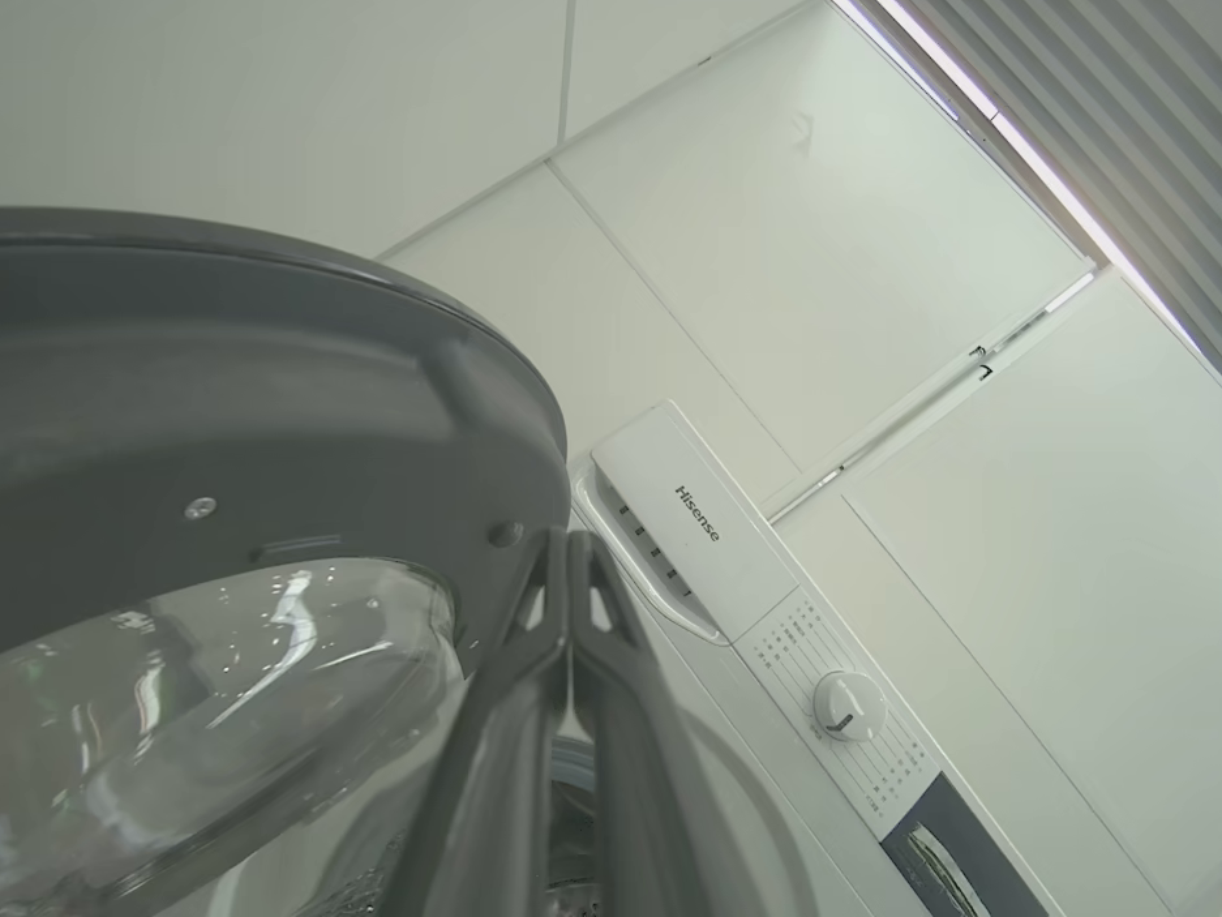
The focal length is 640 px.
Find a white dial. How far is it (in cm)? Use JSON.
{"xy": [849, 706], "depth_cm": 43.4}
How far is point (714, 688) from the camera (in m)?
0.44
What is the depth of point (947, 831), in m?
0.44
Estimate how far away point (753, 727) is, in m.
0.43
